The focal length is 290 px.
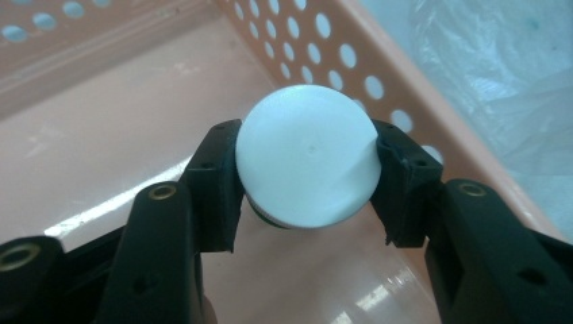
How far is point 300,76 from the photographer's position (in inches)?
5.64

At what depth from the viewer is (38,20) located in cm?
14.7

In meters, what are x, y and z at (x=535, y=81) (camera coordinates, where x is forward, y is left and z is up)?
(0.191, -0.164, 0.053)

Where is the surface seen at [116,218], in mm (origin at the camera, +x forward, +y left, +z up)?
(148, 86, -28)

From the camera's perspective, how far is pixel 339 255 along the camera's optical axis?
151 millimetres

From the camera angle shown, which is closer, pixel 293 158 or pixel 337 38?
pixel 293 158

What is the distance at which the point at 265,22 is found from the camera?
14.4 centimetres

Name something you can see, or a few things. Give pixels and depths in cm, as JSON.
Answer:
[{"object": "white round cap", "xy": [307, 162], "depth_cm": 7.4}, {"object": "pink perforated basket", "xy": [325, 41], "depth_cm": 11.2}]

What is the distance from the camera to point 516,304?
0.128 feet

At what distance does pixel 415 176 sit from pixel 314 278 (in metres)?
0.102

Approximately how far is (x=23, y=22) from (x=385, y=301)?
0.227 meters

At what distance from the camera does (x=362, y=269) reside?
150mm

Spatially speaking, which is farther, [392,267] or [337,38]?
[392,267]

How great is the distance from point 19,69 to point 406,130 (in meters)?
0.201

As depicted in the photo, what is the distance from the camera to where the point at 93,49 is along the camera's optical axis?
0.556 feet

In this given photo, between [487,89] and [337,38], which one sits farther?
[487,89]

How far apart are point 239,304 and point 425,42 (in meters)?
0.192

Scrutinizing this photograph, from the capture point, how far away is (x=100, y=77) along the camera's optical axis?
16.7 centimetres
